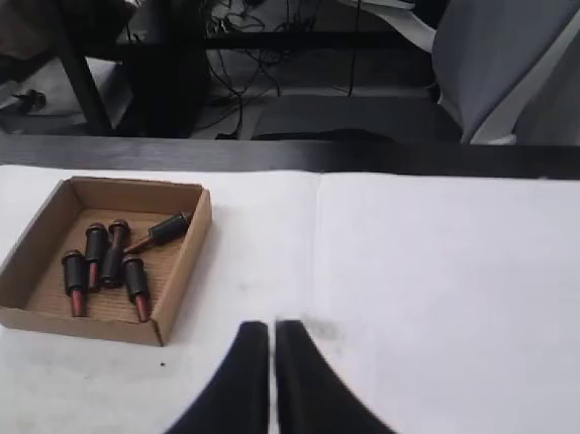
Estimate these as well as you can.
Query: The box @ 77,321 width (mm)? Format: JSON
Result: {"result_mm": 161}
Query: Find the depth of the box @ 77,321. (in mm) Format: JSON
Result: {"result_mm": 397}
